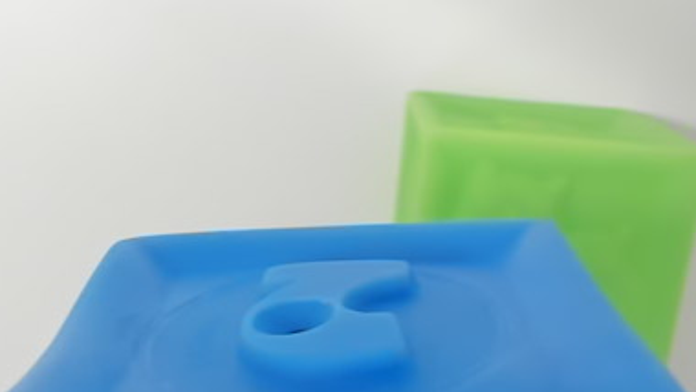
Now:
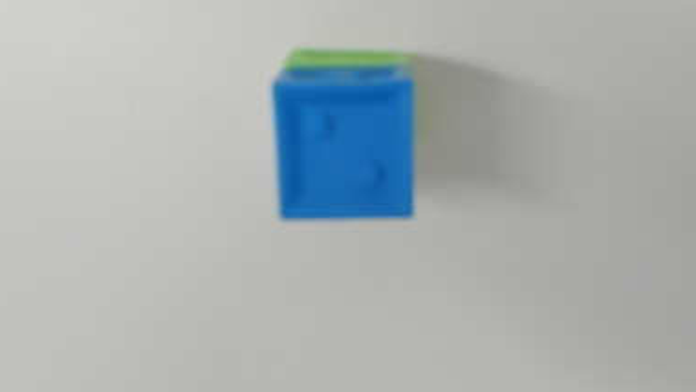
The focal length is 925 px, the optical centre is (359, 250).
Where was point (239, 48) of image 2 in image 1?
[301, 81]
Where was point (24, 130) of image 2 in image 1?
out of view
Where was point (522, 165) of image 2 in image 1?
out of view
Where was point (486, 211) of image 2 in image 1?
out of view
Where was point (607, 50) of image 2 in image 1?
out of view
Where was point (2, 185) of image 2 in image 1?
out of view
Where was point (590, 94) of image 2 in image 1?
out of view
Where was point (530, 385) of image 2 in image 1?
out of view
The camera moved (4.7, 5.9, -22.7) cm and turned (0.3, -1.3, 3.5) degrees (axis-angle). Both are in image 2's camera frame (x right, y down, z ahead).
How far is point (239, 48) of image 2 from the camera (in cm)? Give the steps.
In image 1: (301, 81)
Lens distortion: small
Without the rotation = (301, 81) rotated by (-0.3, 1.3, -3.5) degrees = (312, 89)
Disparity in x = 312 - 239 = 73 px
Pixels from centre = 312 - 359 = -47 px
Depth = (focal length * move right - pixels from centre * move ahead) / disparity = (925 * 4.7 - (-47) * (-22.7)) / 73 = (4347.5 - 1066.9) / 73 = 3280.6 / 73 = 44.9 cm
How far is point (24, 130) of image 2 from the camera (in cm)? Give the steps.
In image 1: out of view, so can't triangulate
Estimated depth ~ 45.7 cm
